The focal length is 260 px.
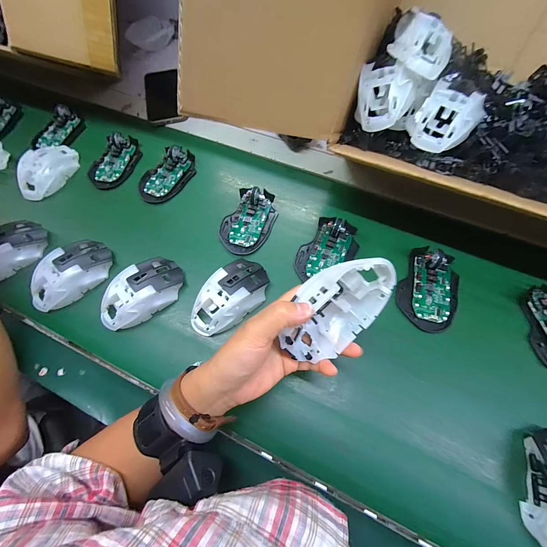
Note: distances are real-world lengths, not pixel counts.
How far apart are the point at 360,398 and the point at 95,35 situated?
59.0 cm

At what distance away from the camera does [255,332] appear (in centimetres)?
19.9

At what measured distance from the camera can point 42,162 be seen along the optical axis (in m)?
0.424

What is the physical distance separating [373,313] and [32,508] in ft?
0.964

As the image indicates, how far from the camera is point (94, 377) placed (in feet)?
1.029

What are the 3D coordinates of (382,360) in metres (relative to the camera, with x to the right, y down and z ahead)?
(0.139, 0.111, 0.335)

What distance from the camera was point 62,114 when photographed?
0.493 metres

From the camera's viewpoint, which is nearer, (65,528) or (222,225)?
(65,528)

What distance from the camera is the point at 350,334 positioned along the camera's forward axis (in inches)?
9.70

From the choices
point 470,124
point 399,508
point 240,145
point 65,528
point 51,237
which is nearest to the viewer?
point 65,528

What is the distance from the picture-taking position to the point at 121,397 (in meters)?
0.307

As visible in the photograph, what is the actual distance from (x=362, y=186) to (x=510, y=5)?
27.5cm

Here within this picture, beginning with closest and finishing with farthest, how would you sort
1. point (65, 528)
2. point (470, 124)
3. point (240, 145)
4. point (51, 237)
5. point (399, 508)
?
point (65, 528)
point (399, 508)
point (470, 124)
point (51, 237)
point (240, 145)

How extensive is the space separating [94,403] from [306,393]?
0.249m

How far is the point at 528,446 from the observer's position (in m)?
0.272

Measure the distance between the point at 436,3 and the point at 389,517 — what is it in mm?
639

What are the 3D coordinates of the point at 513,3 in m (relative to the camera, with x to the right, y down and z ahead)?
(0.311, -0.349, 0.358)

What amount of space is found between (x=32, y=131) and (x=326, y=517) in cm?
73.0

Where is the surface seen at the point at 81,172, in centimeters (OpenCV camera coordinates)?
(-33.0, -17.4, 45.4)

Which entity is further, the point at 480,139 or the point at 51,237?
the point at 51,237

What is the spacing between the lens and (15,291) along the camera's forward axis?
0.361 metres

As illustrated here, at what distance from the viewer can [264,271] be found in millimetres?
361

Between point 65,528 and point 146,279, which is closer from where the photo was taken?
point 65,528
